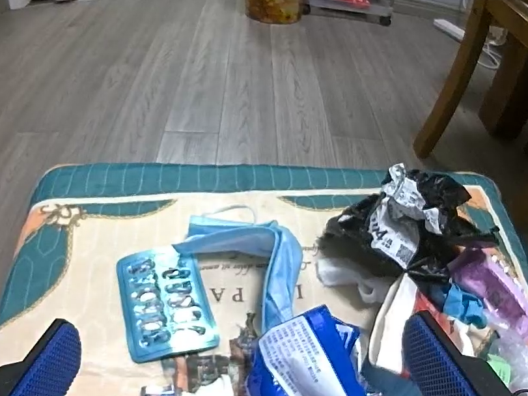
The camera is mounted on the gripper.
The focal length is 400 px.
[request] Sliding the teal blister pack straight sideways out of the frame, which way is the longer trip, left or right?
[reply] right
[request] If the photo were flipped vertically, which side would the patterned cushion at (60, 273) be on, left or right?
[reply] left
[request] Which way should the gripper drift, right or left, to bump into the teal blister pack?
[reply] left
